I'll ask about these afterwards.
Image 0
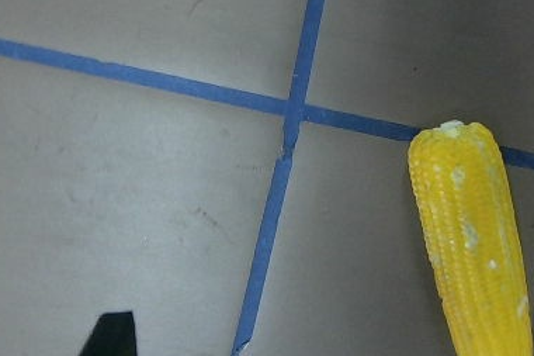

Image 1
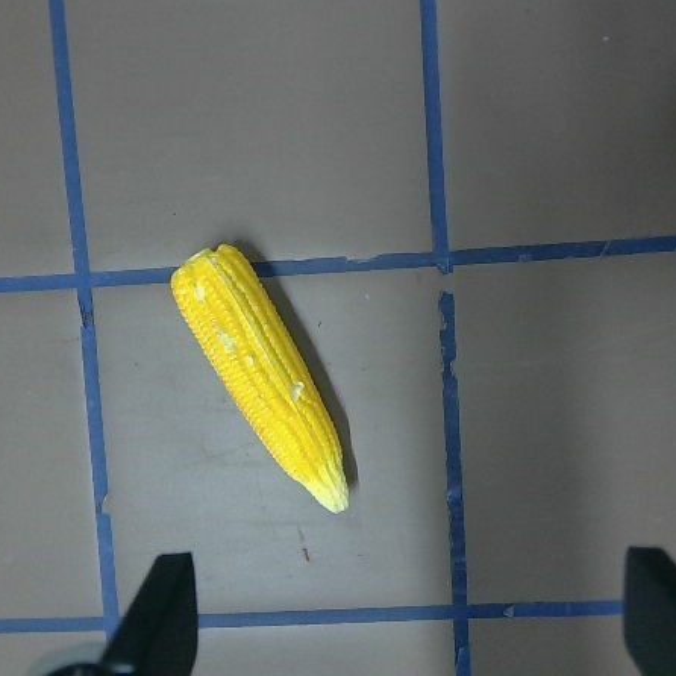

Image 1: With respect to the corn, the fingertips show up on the right side of the frame.
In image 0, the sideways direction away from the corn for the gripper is left.
